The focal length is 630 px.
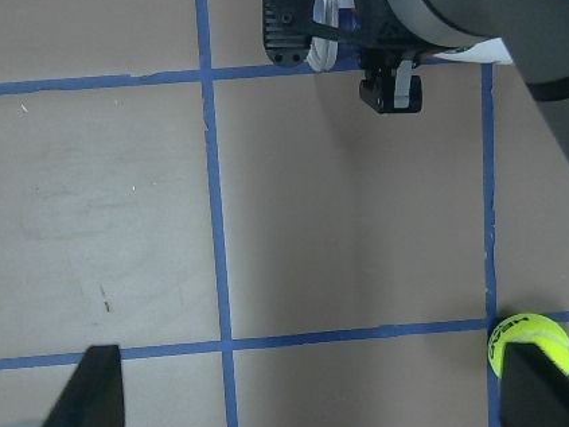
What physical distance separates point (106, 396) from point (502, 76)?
19.46 inches

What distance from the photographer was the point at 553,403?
0.390ft

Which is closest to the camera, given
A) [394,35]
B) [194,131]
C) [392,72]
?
[394,35]

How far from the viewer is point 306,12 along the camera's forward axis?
31.5cm

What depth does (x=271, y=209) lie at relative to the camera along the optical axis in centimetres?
54.4

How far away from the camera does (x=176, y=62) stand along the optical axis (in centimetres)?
52.2

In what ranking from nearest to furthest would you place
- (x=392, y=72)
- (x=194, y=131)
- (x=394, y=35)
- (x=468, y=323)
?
(x=394, y=35)
(x=392, y=72)
(x=194, y=131)
(x=468, y=323)

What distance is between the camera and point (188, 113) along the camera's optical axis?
0.529 m

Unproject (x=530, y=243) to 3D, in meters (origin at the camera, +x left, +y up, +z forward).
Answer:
(-0.218, -0.026, 0.565)

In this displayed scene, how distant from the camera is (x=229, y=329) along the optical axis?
1.825 feet

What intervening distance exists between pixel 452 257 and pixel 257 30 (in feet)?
0.854

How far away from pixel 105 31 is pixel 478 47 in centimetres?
29.5

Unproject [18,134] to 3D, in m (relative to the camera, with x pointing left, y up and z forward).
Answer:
(0.224, 0.067, 0.520)

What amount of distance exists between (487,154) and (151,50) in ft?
0.988

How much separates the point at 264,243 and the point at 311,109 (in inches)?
4.79

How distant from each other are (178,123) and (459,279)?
0.282 metres

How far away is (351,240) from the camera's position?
0.553 meters

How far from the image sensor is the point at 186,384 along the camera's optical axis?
22.05 inches

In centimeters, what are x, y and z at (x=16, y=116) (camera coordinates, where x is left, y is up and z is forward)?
(22.4, 8.1, 51.8)

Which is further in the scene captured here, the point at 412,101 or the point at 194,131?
the point at 194,131

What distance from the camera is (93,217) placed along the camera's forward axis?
21.03 inches

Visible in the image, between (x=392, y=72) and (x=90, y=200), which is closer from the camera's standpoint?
(x=392, y=72)

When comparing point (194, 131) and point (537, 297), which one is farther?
point (537, 297)
